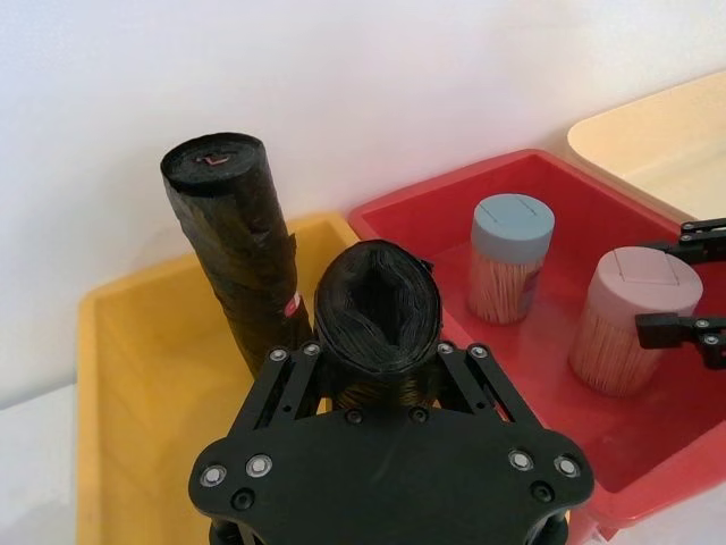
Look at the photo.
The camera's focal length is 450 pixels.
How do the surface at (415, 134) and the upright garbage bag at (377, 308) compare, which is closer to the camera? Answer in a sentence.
Between the surface at (415, 134) and the upright garbage bag at (377, 308), the one closer to the camera is the upright garbage bag at (377, 308).
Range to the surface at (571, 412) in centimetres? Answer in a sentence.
The distance from the camera to the surface at (571, 412) is 27.4 cm.
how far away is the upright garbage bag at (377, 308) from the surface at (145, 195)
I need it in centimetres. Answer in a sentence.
distance from the surface at (145, 195) to the upright garbage bag at (377, 308) is roughly 18.2 cm
